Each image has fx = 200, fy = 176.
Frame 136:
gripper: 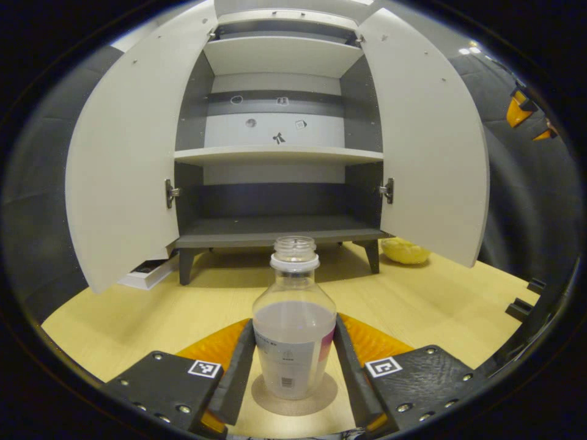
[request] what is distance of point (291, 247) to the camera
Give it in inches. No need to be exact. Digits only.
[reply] 5
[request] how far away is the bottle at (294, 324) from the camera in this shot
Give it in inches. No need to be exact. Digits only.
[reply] 4
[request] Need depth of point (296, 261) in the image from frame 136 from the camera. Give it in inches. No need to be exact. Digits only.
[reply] 5
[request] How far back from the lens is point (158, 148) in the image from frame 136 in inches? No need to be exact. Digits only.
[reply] 10
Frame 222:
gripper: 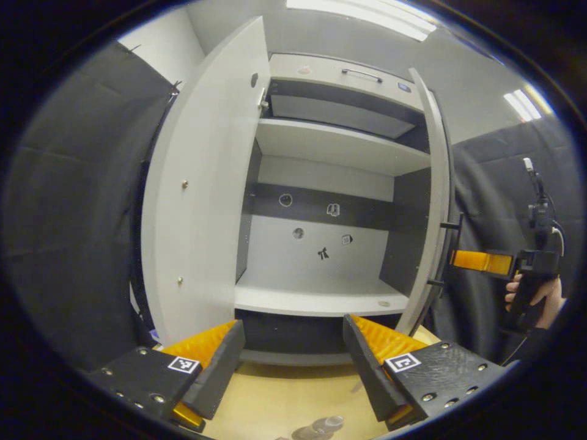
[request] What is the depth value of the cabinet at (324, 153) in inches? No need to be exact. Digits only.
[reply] 21
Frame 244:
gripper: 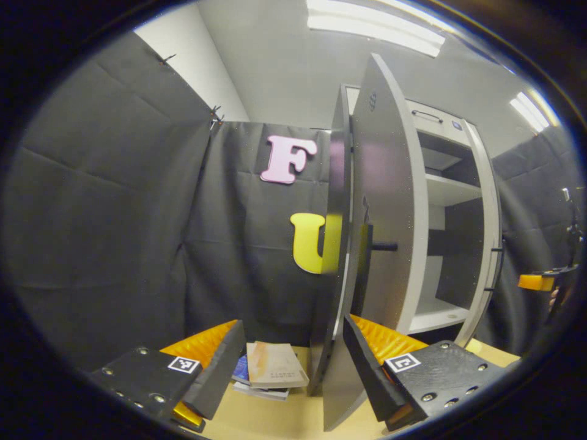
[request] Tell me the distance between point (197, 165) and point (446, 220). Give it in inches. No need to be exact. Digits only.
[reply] 47
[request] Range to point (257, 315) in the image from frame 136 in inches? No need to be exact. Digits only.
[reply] 5
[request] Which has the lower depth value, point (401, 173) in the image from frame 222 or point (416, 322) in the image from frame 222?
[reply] point (416, 322) in the image from frame 222
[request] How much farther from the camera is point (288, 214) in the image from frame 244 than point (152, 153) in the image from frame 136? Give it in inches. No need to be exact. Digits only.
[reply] 28
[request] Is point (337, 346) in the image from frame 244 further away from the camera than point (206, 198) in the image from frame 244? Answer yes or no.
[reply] no
